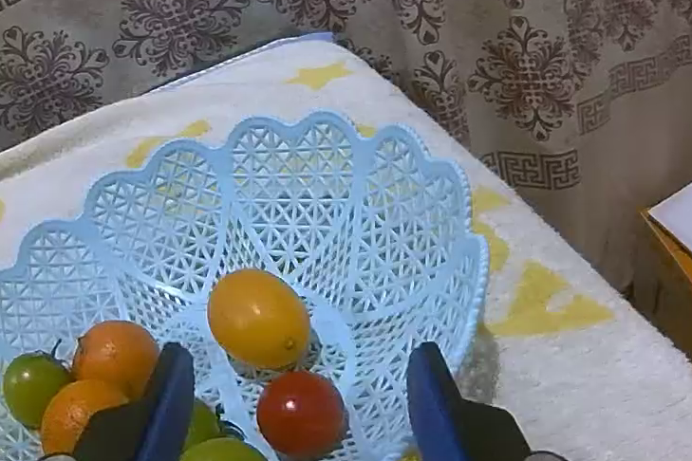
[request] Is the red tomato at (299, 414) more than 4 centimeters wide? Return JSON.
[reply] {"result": false}
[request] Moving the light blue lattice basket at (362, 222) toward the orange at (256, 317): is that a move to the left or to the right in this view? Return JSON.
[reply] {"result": "left"}
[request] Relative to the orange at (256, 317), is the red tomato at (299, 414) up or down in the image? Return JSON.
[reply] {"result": "down"}
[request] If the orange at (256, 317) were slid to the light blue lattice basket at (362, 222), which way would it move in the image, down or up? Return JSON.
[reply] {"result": "up"}
